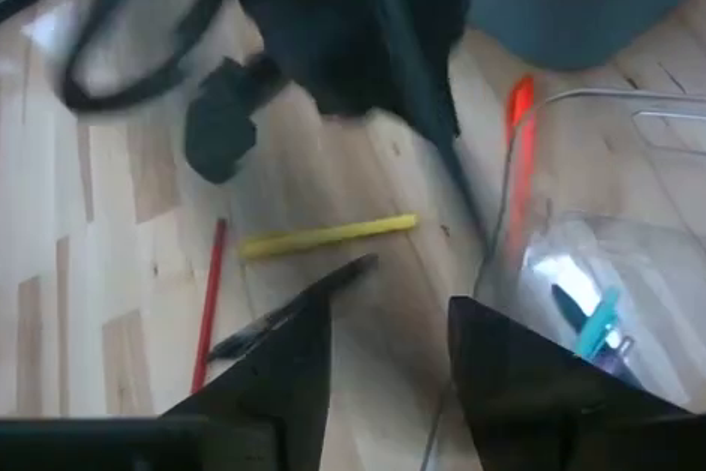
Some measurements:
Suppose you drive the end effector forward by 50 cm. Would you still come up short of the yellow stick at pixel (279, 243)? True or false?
false
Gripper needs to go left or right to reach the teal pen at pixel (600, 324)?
Relative to my fingers, the teal pen at pixel (600, 324) is on my right.
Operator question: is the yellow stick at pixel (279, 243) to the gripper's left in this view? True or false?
true
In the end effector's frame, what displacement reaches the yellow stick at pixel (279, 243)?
The hand-frame displacement from the fingertips to the yellow stick at pixel (279, 243) is 0.058 m left, 0.079 m down and 0.238 m forward.
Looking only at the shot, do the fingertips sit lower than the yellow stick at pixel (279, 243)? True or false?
True.
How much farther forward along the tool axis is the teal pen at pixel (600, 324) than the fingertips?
To be level with the teal pen at pixel (600, 324), the gripper must still advance 0.123 m.
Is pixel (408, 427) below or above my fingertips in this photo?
In the photo, pixel (408, 427) is below the fingertips.
